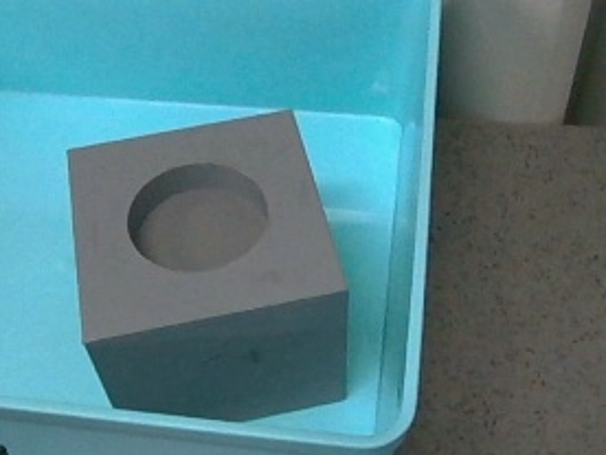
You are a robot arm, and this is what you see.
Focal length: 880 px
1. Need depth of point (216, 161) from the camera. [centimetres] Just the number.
33
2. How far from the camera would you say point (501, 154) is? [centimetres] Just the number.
44
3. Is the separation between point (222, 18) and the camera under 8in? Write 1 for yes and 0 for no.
0
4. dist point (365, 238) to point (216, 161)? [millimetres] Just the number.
104
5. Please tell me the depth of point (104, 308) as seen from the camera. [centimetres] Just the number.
29
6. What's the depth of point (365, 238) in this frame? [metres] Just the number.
0.41
